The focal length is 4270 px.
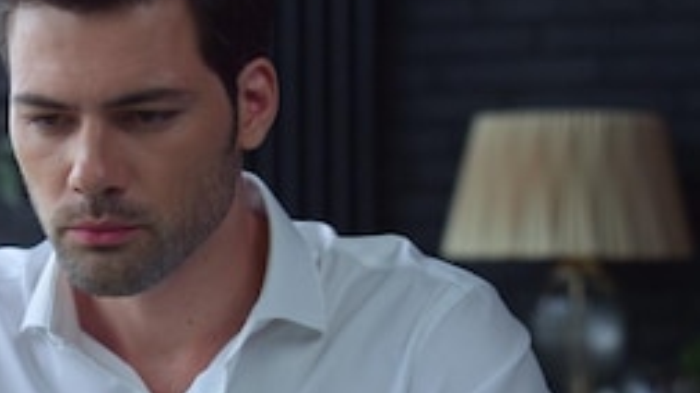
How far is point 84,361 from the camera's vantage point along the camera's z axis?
3607 mm

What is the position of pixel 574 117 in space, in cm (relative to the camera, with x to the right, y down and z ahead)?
(41, -14, 779)

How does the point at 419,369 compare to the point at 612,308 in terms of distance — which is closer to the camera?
the point at 419,369

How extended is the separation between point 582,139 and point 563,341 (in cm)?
44

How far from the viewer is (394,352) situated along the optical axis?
3550mm

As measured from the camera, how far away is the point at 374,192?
27.9 feet

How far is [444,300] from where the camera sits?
142 inches

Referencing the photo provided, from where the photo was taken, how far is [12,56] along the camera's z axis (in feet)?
11.1

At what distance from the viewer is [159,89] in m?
3.37

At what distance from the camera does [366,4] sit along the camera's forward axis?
8.51m

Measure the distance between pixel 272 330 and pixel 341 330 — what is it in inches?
2.3

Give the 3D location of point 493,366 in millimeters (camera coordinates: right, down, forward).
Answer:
(117, 138, 3475)

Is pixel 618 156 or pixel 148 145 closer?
pixel 148 145

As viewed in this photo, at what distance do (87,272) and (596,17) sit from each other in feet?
16.7

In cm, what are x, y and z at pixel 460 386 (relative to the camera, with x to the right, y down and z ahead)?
(9, 15, 346)

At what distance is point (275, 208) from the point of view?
369 centimetres

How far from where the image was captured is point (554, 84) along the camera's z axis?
8473mm

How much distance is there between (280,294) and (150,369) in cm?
14

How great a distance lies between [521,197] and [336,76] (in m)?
0.84

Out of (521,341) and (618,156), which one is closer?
(521,341)

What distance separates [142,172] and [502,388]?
337 mm
